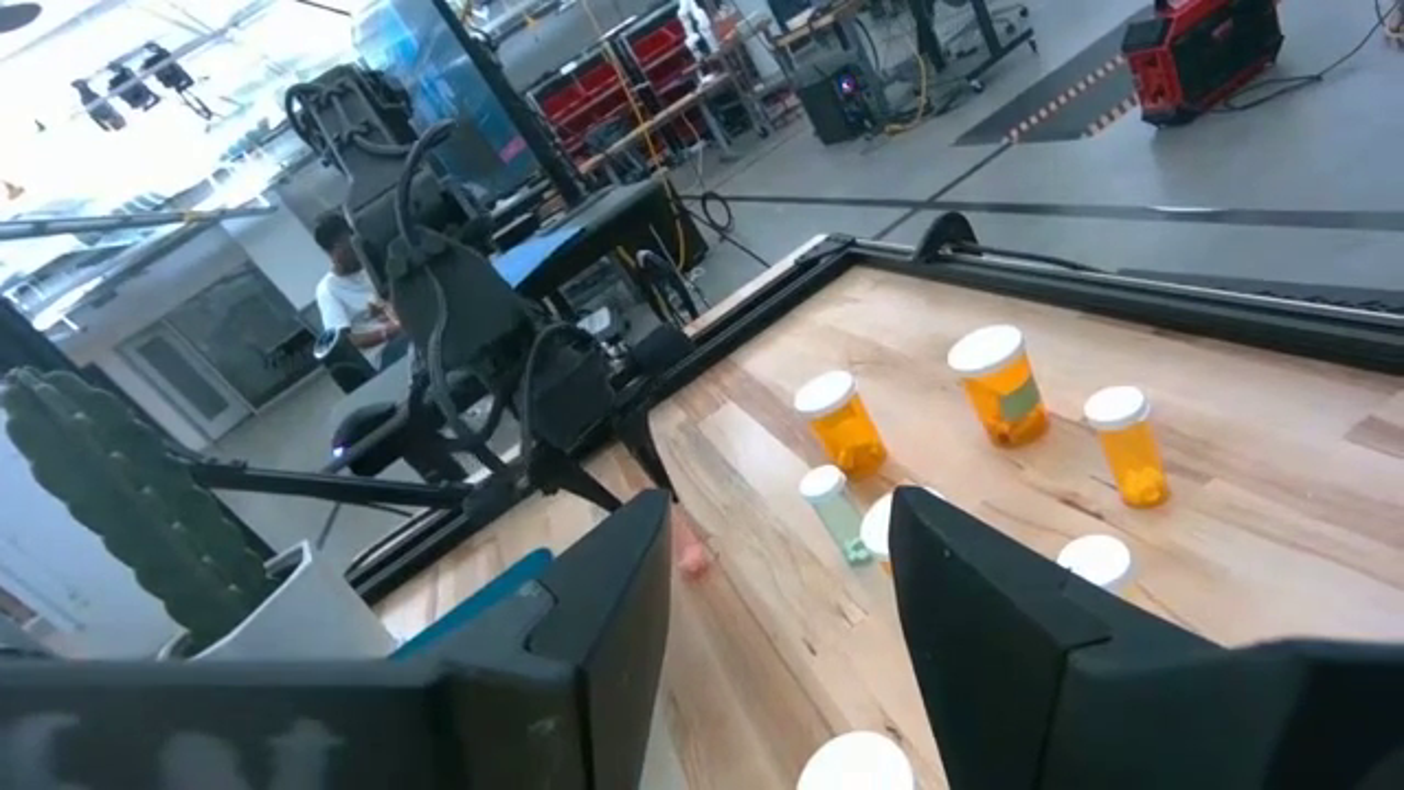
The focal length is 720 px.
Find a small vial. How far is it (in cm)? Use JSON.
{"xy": [1119, 407], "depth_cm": 34.2}
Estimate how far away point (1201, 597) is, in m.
0.311
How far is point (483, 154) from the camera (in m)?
1.287
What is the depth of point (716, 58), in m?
5.281
